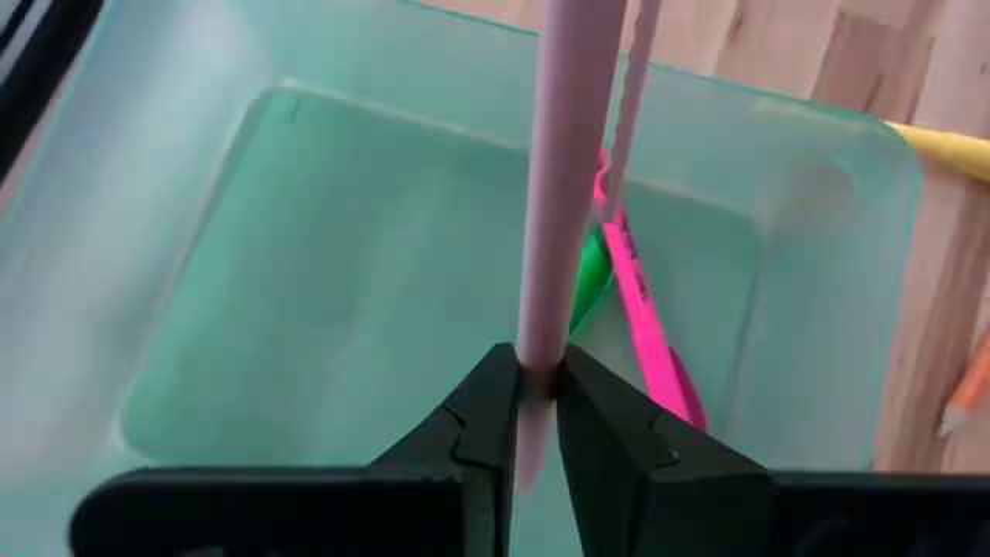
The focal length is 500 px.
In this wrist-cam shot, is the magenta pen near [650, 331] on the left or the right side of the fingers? right
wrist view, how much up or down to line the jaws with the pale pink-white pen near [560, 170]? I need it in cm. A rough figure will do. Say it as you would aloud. up: five centimetres
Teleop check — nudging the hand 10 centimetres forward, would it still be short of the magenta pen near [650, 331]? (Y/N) N
